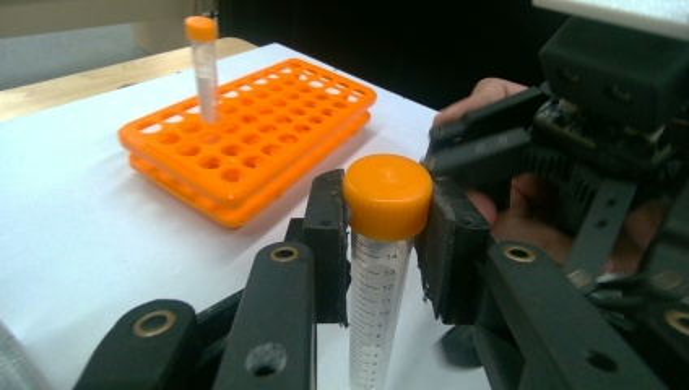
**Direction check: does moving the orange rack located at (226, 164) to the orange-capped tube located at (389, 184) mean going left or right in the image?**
right

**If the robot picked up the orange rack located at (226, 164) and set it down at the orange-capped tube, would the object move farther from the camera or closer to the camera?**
closer

